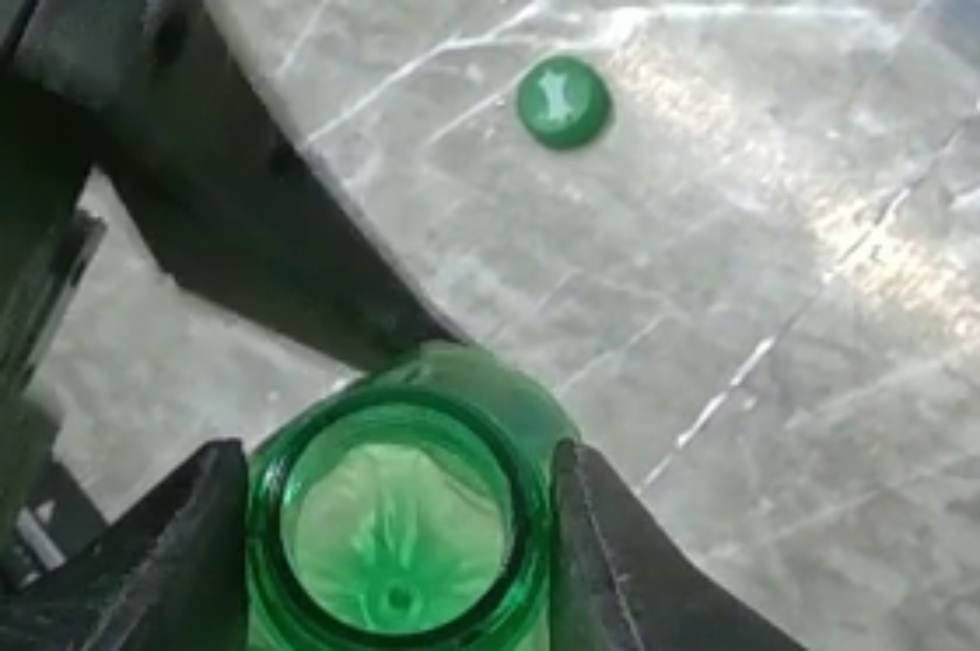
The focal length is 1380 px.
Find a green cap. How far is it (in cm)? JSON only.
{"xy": [565, 103], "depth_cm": 46.3}
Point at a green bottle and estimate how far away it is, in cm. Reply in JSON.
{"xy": [400, 498], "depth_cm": 14.2}
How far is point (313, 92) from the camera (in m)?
0.520
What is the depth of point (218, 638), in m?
0.122
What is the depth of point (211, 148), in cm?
17.7
